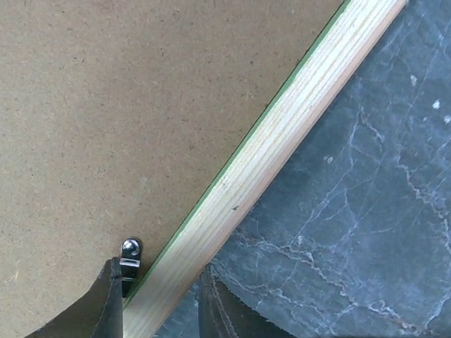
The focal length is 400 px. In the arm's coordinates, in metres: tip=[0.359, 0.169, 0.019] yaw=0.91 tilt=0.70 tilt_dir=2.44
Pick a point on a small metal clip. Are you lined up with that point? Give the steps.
Small metal clip: pixel (131, 244)
Going straight down, the gripper lands at: (166, 269)
Error right in the image ≈ -0.013 m
Error up in the image ≈ 0.009 m
Image right, in the arm's axes = (cos(yaw), sin(yaw)) = (cos(0.91), sin(0.91)) = (0.614, 0.790)
Image up, in the arm's axes = (-sin(yaw), cos(yaw)) = (-0.790, 0.614)
Move = error right × image right + error up × image up = -0.013 × (0.614, 0.790) + 0.009 × (-0.790, 0.614) = (-0.015, -0.005) m
Goal = tip + move = (0.359, 0.169) + (-0.015, -0.005) = (0.344, 0.164) m
Length of the move = √((-0.015)² + (-0.005)²) = 0.016 m
Lined up (within 0.02 m)? 0.016 < 0.02, so yes
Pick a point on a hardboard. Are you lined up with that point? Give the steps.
Hardboard: pixel (11, 133)
Going straight down, the gripper lands at: (166, 269)
Error right in the image ≈ -0.055 m
Error up in the image ≈ 0.050 m
Image right, in the arm's axes = (cos(yaw), sin(yaw)) = (cos(0.91), sin(0.91)) = (0.614, 0.790)
Image up, in the arm's axes = (-sin(yaw), cos(yaw)) = (-0.790, 0.614)
Move = error right × image right + error up × image up = -0.055 × (0.614, 0.790) + 0.050 × (-0.790, 0.614) = (-0.073, -0.013) m
Goal = tip + move = (0.359, 0.169) + (-0.073, -0.013) = (0.286, 0.156) m
Length of the move = √((-0.073)² + (-0.013)²) = 0.074 m
Lined up (within 0.02 m)? 0.074 ≥ 0.02, so no
